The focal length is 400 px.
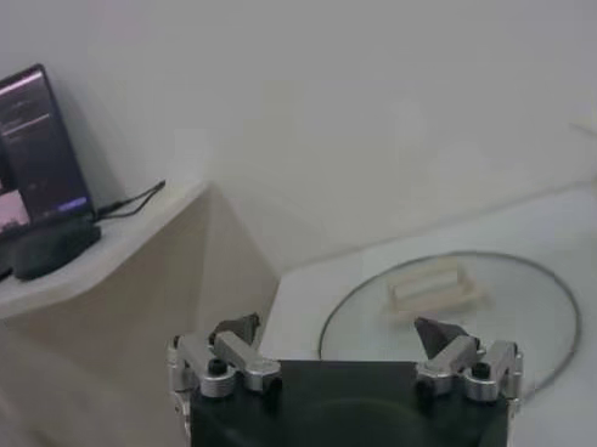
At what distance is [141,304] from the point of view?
0.790 meters

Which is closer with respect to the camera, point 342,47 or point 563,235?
point 563,235

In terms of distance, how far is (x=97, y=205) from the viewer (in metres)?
0.712

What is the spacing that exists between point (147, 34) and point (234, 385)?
0.595 meters

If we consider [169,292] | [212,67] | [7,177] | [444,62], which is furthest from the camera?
[169,292]

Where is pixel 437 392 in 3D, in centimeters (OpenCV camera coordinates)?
(5.1, 6.3, 14.4)

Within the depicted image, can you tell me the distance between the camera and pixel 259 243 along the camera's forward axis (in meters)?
0.707

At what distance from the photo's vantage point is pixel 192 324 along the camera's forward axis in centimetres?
79.6

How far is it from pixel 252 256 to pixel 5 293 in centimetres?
36.7

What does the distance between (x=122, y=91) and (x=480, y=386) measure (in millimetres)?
656

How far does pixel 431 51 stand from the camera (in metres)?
0.554

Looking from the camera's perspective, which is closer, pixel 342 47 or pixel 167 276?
pixel 342 47

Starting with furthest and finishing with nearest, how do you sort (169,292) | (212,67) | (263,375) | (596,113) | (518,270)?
(169,292)
(212,67)
(518,270)
(596,113)
(263,375)

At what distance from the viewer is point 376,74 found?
57.6cm

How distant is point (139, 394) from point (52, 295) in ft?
1.951

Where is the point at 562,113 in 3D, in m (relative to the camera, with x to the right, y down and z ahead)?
(0.388, -0.162, 0.561)

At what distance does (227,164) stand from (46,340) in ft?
1.854

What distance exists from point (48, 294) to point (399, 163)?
0.485m

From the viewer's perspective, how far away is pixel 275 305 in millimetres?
611

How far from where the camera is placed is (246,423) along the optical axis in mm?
131

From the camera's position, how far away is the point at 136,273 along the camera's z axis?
0.764m

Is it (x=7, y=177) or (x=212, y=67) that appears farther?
(x=7, y=177)

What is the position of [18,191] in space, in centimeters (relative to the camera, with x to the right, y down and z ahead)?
(-44.7, -5.1, 66.5)
